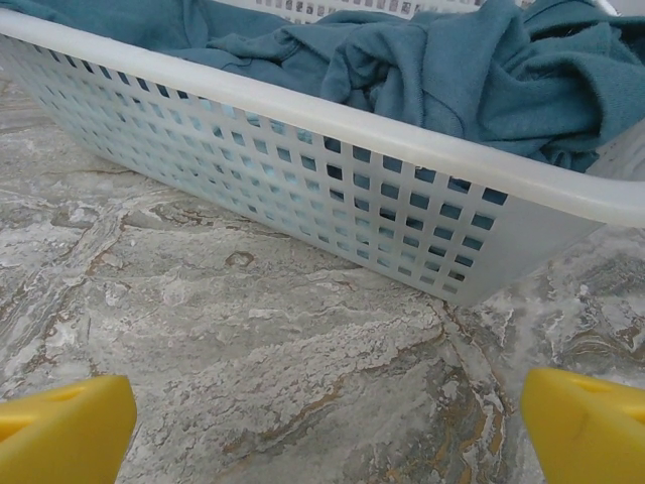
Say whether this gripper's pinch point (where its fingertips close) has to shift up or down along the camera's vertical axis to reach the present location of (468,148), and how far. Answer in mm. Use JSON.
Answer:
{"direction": "up", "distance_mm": 59}

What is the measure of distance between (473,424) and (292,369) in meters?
0.076

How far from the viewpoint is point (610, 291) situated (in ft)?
0.661

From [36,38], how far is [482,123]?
6.75 inches

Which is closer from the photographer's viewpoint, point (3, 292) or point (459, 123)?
point (459, 123)

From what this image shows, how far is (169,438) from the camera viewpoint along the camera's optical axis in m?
0.149

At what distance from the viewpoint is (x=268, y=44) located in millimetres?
217

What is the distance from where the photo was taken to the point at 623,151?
13.7 cm

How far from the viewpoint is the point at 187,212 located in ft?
0.764

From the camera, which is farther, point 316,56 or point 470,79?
point 316,56

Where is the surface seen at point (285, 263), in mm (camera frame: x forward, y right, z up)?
(208, -20, -11)

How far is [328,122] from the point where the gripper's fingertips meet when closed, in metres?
0.070

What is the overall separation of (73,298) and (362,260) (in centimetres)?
14.2

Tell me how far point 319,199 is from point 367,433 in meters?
0.094

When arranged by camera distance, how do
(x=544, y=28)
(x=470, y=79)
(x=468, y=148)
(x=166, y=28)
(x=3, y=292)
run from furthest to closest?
1. (x=166, y=28)
2. (x=3, y=292)
3. (x=544, y=28)
4. (x=470, y=79)
5. (x=468, y=148)

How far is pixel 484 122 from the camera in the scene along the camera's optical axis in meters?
0.148

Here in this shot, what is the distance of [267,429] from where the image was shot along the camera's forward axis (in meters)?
0.152

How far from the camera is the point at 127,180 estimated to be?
0.250 meters

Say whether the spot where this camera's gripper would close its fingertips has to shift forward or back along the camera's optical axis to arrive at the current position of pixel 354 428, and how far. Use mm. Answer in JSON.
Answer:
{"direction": "forward", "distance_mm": 60}

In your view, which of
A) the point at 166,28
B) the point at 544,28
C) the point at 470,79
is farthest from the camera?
the point at 166,28

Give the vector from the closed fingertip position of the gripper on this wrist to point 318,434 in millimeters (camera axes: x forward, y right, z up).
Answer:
(58, -3, -39)

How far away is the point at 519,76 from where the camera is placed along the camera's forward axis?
0.143 m

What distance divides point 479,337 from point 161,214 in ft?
0.607

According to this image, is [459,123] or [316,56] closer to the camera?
[459,123]

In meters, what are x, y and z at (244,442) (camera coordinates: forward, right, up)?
(0.149, -0.030, -0.076)

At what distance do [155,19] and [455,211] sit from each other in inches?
8.77

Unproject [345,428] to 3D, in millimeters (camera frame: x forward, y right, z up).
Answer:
(153, 8, -73)
